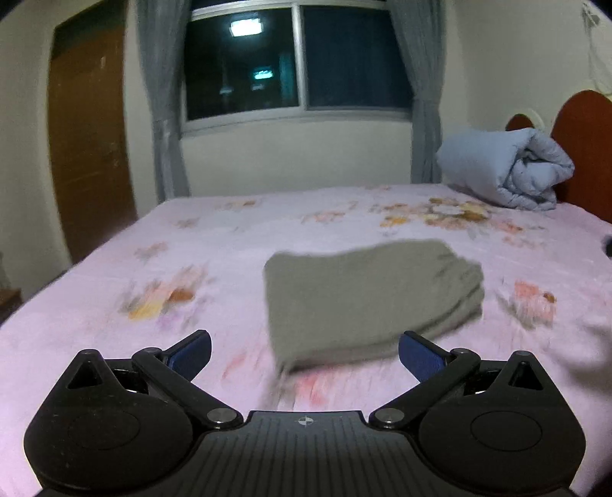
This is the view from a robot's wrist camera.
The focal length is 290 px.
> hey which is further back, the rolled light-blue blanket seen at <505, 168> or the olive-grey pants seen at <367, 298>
The rolled light-blue blanket.
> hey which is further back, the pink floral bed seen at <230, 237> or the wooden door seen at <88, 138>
The wooden door.
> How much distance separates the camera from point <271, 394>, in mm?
269 mm.
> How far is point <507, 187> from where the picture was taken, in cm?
90 cm.
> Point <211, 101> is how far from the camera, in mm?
1658 mm.
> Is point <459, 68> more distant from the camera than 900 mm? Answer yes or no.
Yes.
